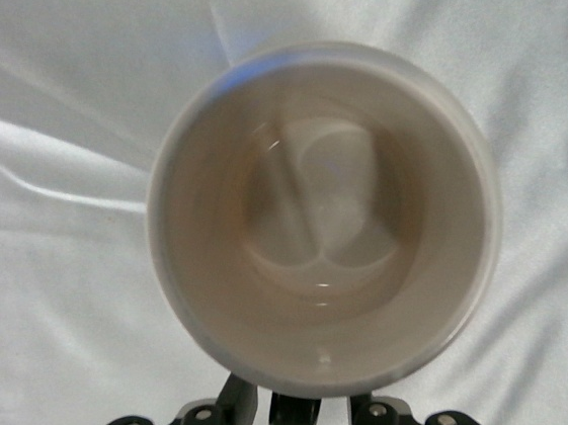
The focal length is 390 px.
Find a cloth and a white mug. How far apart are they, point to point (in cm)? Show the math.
Cloth: at (102, 66), depth ~ 17.2 cm
White mug: at (325, 213), depth ~ 16.7 cm
Gap across the image ~ 11.8 cm
Depth gap = 17.2 - 16.7 = 0.5 cm
Total distance = sqrt(gap across the image**2 + depth gap**2) = sqrt(11.8**2 + 0.5**2) = 11.8 cm
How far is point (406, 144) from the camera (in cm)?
15.3
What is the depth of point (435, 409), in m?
0.200
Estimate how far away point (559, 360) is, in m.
0.198
